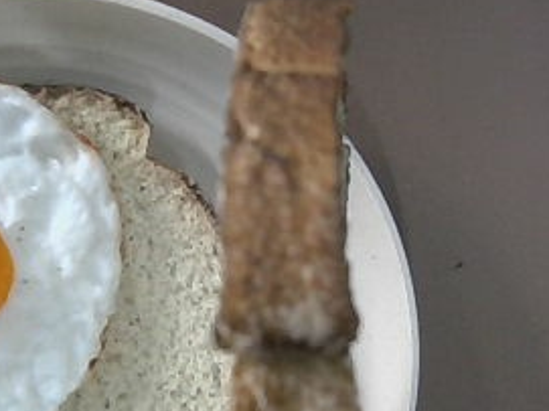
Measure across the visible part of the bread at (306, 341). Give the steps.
Actual size ≈ 1.7 cm
Endpoints: (220, 344), (353, 340)
Size in pixels = √((353 − 220)² + (344 − 340)²) = 133 px
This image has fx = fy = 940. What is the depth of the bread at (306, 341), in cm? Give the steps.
Depth = focal length × actual size ÷ size in pixels = 940 × 1.7 ÷ 133 = 12.0 cm
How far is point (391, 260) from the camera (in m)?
0.248
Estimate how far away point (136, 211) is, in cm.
23.8
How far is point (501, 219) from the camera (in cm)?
28.3
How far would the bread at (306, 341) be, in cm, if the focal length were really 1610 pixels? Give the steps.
Depth = focal length × actual size ÷ size in pixels = 1610 × 1.7 ÷ 133 = 20.6 cm
